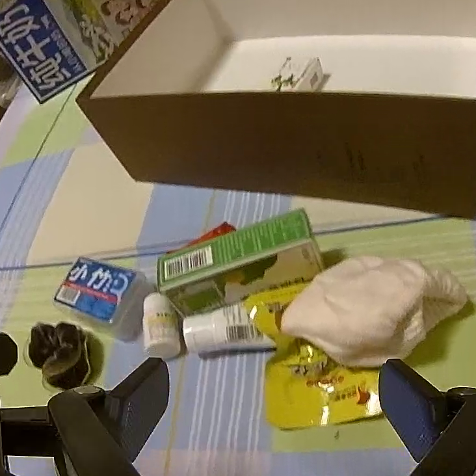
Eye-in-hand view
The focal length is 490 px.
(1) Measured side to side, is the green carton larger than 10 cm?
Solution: No.
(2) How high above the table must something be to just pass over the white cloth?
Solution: It reaches 5.9 cm.
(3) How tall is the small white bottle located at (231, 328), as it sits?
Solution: Its top is 2.5 cm up.
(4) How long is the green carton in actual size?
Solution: Somewhere around 11.3 cm.
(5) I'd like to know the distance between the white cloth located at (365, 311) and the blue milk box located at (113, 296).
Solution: The distance is about 20.9 cm.
